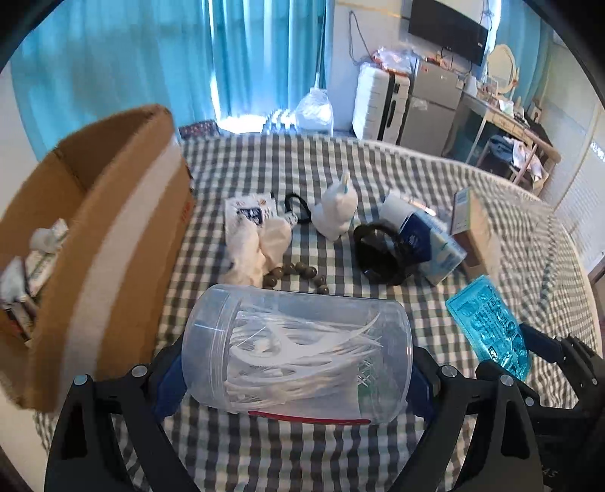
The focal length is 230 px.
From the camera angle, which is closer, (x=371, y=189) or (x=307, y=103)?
(x=371, y=189)

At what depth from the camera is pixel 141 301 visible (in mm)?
154

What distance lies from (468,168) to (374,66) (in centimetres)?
134.0

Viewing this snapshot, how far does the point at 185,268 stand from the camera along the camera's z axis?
23.1cm

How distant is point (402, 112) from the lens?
3.858 ft

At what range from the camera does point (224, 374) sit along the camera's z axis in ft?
0.251

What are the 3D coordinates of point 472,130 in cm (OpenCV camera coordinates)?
(138.8, -99.7, 119.0)

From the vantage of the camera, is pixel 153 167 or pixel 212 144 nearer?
pixel 153 167

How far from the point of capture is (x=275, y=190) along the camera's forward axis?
0.938 feet

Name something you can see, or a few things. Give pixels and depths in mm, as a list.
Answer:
- open brown cardboard box (114, 235): 120 mm
- gingham tablecloth (378, 170): 311 mm

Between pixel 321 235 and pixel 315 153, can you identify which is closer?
pixel 321 235

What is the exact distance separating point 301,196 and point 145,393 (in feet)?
0.865

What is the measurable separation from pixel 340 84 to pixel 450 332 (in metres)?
1.826

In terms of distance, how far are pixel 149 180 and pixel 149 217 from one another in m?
0.031

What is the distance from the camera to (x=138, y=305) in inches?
5.93

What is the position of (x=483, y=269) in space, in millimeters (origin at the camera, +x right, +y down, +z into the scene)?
(219, 12, 202)

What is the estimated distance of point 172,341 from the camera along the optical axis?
19.0 cm

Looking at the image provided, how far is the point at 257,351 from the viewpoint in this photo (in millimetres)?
82
